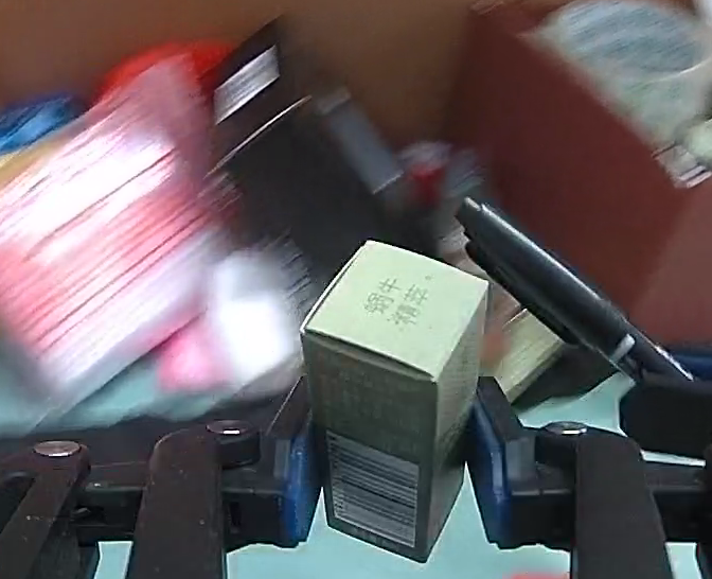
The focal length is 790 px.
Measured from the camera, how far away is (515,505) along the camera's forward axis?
0.102 meters

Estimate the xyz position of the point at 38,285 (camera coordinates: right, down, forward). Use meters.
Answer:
(-0.117, 0.001, 0.273)

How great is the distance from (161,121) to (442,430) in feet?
0.791

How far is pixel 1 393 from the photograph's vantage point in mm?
286

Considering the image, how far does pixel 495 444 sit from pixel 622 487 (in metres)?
0.030

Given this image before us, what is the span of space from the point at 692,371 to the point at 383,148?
0.727 feet

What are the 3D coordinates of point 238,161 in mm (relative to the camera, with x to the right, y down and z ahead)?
(-44, -47, 291)

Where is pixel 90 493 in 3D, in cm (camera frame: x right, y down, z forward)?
(-3.4, 2.6, 9.4)

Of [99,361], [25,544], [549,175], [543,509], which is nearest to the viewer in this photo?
[25,544]

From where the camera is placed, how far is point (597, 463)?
95 millimetres

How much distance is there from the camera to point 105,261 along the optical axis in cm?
29.0

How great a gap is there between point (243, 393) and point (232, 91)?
0.127 meters

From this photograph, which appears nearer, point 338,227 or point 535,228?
point 338,227

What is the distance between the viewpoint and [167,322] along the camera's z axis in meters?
0.311

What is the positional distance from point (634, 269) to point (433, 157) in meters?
0.153

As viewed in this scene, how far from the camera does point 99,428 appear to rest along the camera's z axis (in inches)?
11.16

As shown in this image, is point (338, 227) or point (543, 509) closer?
point (543, 509)

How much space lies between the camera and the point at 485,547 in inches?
10.70

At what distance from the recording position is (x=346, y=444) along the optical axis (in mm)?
129

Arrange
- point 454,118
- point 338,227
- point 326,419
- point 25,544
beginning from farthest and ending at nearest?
point 454,118
point 338,227
point 326,419
point 25,544

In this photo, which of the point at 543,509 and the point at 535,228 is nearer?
the point at 543,509

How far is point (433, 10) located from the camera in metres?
0.403

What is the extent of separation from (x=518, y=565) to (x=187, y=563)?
0.720ft
